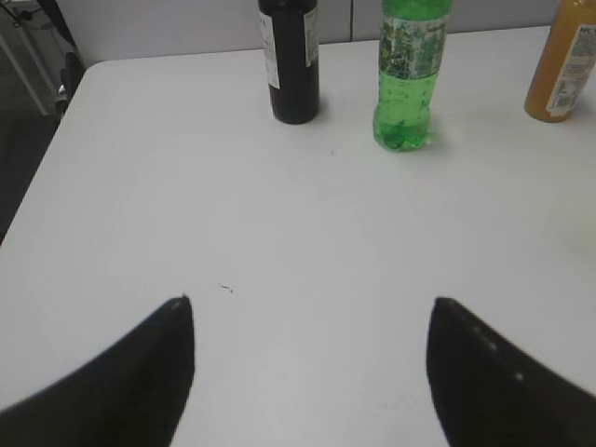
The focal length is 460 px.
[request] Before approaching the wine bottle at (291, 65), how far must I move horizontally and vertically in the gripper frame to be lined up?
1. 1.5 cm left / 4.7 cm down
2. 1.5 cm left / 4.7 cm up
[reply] 2
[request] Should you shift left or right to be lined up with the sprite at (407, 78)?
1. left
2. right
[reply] 2
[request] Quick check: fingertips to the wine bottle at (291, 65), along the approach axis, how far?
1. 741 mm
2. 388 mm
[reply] 2
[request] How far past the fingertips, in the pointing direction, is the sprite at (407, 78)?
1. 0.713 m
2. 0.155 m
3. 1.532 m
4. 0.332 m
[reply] 4
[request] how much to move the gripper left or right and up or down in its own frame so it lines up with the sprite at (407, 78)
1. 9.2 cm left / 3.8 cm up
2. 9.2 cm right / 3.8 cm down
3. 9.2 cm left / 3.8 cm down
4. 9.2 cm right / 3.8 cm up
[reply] 4
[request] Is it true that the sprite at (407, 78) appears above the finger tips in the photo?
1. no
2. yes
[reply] 2
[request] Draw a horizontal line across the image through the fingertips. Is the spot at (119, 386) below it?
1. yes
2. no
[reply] 1
